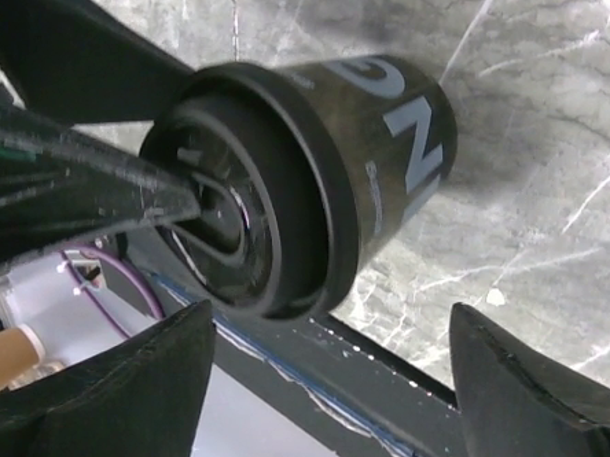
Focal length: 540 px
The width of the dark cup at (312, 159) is three inches.
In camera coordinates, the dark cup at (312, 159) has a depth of six inches.
